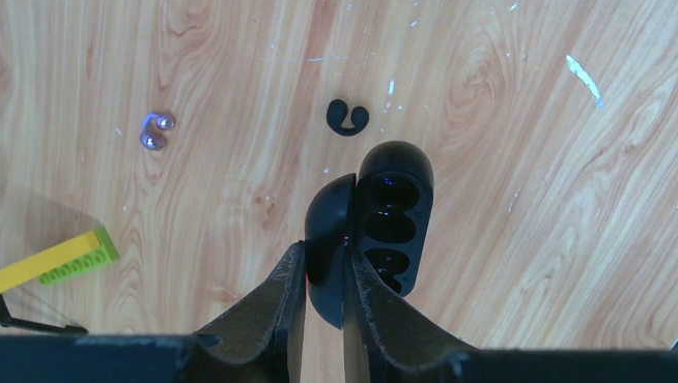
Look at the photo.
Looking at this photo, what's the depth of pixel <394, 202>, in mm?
141mm.
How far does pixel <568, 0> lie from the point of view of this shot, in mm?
239mm.
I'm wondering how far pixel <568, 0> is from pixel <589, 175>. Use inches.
3.8in.
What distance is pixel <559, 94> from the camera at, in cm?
25.1cm.
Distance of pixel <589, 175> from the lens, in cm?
25.8cm.
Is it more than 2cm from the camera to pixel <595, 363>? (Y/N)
Y.
